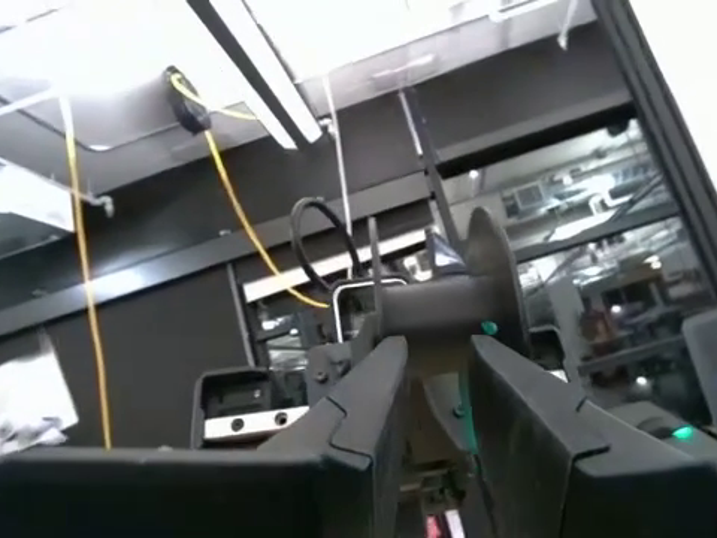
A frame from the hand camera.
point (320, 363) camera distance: 0.23 m
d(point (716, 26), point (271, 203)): 3.10 m
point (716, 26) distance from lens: 1.07 m
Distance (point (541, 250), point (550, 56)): 1.53 m
